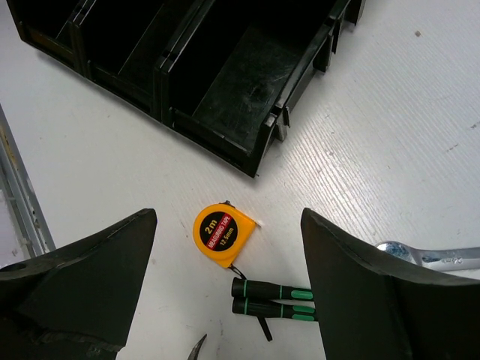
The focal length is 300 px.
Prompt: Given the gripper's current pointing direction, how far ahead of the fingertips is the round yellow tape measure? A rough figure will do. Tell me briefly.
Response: The round yellow tape measure: 71 mm.

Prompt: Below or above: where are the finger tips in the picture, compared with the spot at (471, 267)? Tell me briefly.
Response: In the picture, the finger tips are above the spot at (471, 267).

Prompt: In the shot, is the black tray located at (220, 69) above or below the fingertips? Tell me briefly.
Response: In the shot, the black tray located at (220, 69) is above the fingertips.

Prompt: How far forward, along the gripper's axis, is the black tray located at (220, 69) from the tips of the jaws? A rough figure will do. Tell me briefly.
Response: 241 mm ahead.

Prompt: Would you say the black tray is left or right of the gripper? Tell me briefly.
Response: Left!

